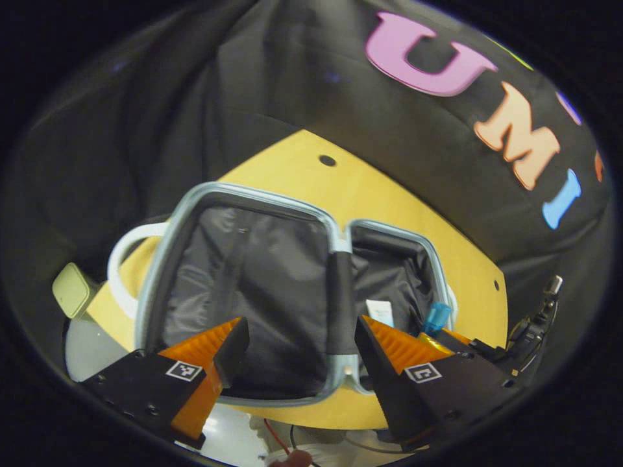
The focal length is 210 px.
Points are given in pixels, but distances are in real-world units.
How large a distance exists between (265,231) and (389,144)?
501 mm

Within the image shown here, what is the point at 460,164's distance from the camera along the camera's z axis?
1.584 ft

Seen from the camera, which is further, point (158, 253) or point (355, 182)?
point (355, 182)

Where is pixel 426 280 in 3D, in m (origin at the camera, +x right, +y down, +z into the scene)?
(0.234, 0.107, 0.365)

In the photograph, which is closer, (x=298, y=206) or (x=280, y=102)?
(x=298, y=206)

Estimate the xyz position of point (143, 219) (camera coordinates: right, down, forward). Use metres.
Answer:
(-0.671, -0.068, 0.628)

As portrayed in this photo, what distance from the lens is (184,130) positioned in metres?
0.53

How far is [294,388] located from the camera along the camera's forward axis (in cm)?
18.9

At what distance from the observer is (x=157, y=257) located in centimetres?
18.6

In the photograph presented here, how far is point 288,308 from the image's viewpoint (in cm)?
24.4

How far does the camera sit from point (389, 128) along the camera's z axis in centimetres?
50.8

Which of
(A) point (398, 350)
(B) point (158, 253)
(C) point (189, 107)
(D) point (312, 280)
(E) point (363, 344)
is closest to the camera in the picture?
(A) point (398, 350)

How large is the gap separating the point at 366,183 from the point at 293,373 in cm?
55.4

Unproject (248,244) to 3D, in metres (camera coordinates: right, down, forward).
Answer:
(-0.086, 0.016, 0.275)

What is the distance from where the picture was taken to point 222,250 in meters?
0.26

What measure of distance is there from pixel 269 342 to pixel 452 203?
71.5 centimetres

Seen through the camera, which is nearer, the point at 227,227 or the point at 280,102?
the point at 227,227

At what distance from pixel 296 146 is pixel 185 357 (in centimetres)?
61.1

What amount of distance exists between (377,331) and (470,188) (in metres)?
0.68

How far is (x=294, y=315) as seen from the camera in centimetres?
24.2

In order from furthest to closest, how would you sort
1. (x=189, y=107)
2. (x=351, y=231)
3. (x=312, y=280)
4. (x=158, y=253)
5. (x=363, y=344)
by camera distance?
(x=189, y=107) > (x=351, y=231) > (x=312, y=280) > (x=158, y=253) > (x=363, y=344)

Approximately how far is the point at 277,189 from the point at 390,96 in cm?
43.5

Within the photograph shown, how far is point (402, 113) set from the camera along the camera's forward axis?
1.480 feet
